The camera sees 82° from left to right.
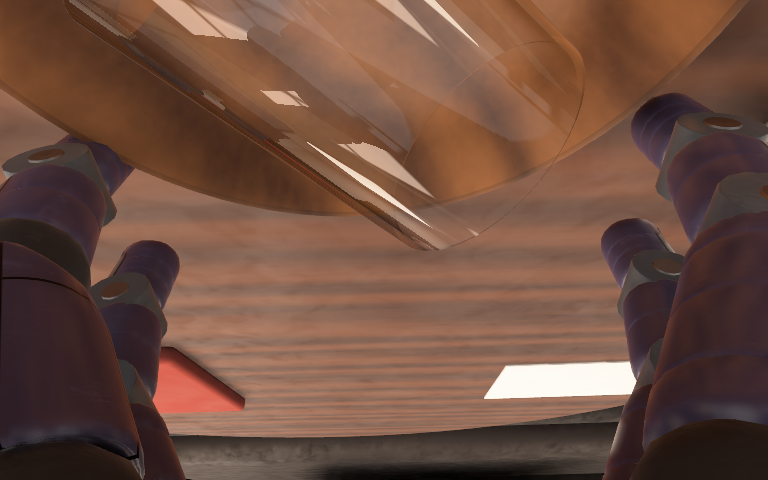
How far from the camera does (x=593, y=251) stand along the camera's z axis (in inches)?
10.74

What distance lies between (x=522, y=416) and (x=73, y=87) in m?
0.779

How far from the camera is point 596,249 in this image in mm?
271

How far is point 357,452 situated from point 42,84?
3.444 feet

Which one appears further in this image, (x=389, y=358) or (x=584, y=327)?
(x=389, y=358)

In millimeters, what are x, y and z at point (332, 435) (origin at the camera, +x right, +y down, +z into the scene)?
(-102, 386, 874)

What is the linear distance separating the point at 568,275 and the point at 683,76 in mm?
161

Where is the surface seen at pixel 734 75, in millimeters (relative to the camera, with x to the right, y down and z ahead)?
(129, -61, 163)

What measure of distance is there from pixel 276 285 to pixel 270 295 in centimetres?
1.8

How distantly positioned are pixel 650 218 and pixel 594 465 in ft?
4.355

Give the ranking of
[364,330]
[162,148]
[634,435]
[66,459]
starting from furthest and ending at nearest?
[364,330] > [162,148] > [634,435] > [66,459]

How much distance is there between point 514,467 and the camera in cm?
128.4

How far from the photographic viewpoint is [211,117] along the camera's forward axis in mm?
147

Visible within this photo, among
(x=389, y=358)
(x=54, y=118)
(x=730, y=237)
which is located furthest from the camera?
(x=389, y=358)

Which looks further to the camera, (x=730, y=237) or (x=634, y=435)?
(x=634, y=435)

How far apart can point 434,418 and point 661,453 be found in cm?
75.3

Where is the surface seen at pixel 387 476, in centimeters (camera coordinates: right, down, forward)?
(1.2, 78.7, 147.3)

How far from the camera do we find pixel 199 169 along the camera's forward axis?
0.473ft

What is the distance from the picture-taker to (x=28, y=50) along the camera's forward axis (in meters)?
0.111

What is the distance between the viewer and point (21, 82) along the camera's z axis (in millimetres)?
111

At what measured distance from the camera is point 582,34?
126 millimetres

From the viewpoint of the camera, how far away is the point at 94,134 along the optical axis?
0.411ft

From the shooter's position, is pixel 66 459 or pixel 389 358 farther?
pixel 389 358
